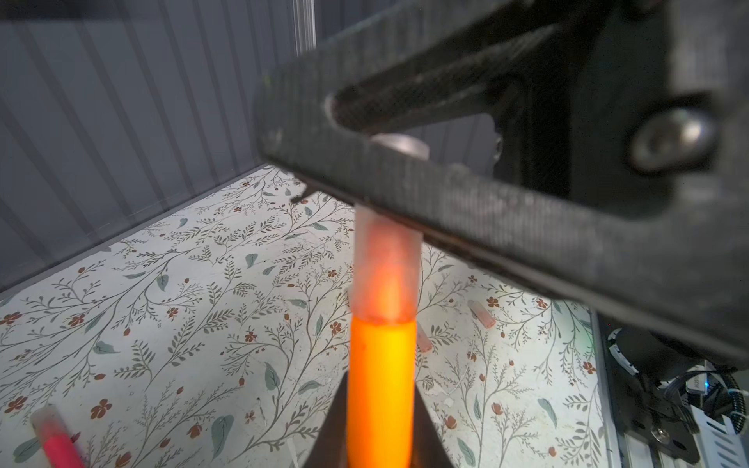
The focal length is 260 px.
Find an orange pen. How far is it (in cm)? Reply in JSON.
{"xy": [391, 424], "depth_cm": 5.6}
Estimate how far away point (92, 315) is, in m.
0.333
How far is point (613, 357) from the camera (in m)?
0.336
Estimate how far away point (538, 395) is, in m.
0.305
